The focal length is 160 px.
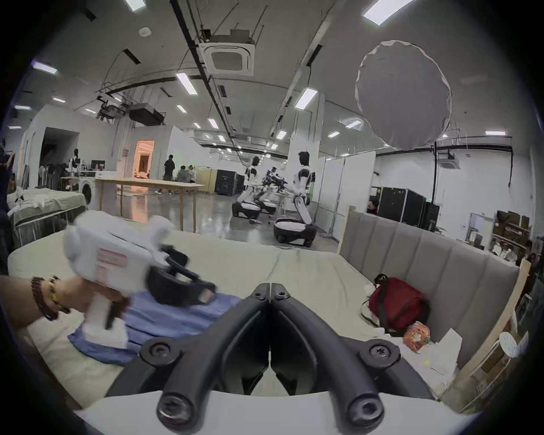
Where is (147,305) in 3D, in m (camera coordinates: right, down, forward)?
(-0.364, 0.255, 0.329)

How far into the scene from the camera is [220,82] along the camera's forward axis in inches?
195.05

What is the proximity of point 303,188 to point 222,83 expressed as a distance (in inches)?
251.12

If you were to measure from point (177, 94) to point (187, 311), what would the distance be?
30.144 ft

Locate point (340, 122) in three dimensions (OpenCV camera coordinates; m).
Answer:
(3.367, -4.689, 6.519)

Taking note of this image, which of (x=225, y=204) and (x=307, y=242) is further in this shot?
(x=225, y=204)

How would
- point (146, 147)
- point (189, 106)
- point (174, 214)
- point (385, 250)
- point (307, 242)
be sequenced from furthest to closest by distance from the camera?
point (189, 106) → point (146, 147) → point (174, 214) → point (307, 242) → point (385, 250)

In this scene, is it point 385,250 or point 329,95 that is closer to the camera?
point 385,250

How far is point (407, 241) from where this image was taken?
0.54 meters

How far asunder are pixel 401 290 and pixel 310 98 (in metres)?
4.51

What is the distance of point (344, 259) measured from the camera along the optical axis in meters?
1.03

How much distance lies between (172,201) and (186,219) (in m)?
2.28

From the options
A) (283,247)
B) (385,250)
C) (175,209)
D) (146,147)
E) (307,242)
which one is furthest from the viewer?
(146,147)

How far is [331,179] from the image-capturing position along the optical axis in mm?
3601

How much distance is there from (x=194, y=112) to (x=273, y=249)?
30.218ft

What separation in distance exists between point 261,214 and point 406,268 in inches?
168.66

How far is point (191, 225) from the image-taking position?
108.16 inches

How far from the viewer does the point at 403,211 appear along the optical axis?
2908 millimetres

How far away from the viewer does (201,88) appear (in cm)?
505.1

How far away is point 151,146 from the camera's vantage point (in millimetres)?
5569

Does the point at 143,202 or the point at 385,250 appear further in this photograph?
the point at 143,202

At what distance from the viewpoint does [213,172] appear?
727.3 centimetres

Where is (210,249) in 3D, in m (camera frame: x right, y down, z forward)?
(-0.358, 0.181, 0.874)
